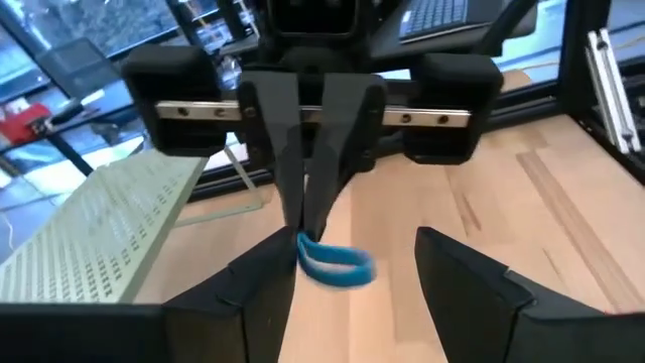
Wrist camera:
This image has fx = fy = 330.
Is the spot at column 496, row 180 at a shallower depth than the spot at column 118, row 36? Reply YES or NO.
YES.
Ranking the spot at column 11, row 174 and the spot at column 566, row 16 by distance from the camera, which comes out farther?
The spot at column 11, row 174.
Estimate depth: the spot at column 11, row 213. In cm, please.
323 cm.
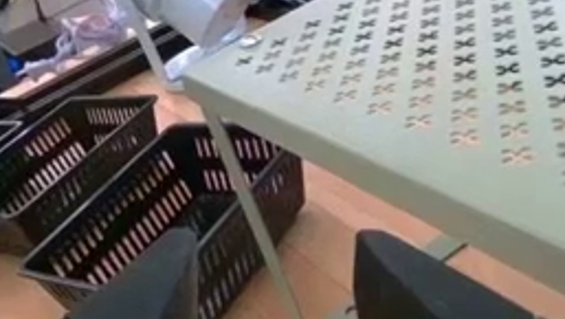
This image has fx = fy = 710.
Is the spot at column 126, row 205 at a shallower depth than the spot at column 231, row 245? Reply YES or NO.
NO.
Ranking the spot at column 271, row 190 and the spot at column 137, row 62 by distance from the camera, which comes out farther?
The spot at column 137, row 62.
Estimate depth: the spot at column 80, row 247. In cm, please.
42 cm.
